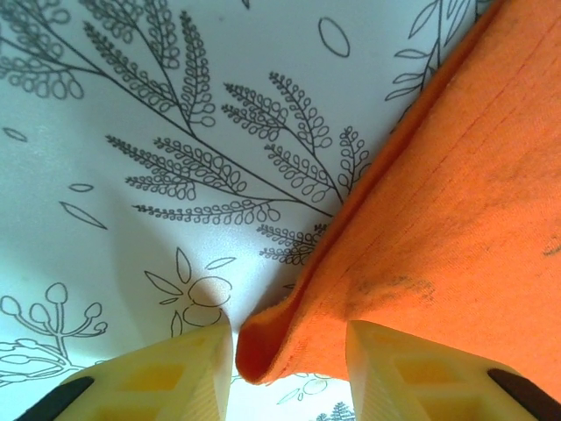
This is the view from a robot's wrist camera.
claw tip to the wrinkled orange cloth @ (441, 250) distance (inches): 1.9
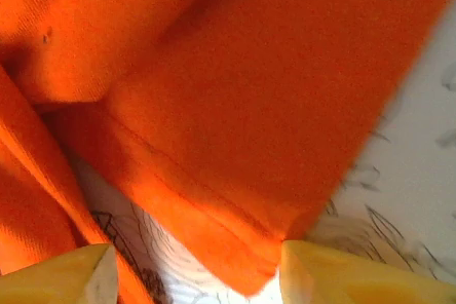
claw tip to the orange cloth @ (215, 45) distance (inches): 2.0
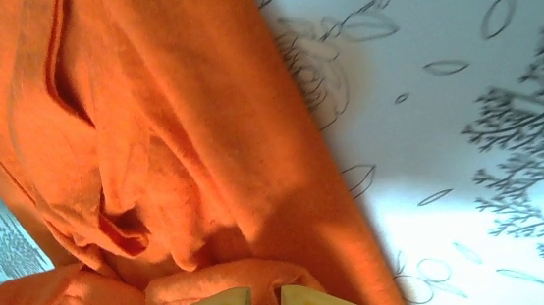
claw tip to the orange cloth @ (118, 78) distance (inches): 3.1
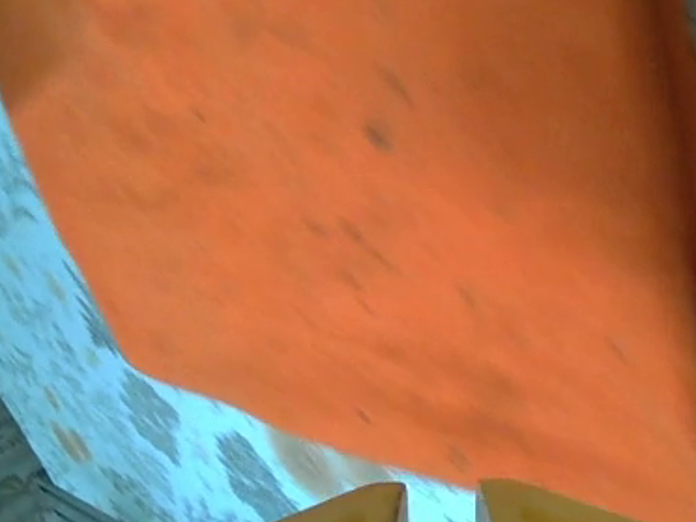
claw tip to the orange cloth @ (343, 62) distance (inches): 3.5
